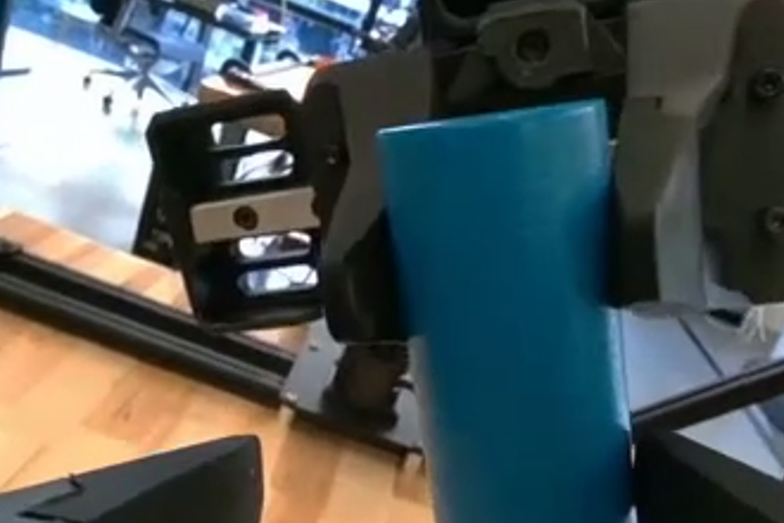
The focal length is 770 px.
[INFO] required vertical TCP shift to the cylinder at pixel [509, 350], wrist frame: 20 mm up.
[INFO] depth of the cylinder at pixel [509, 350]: 96 mm.
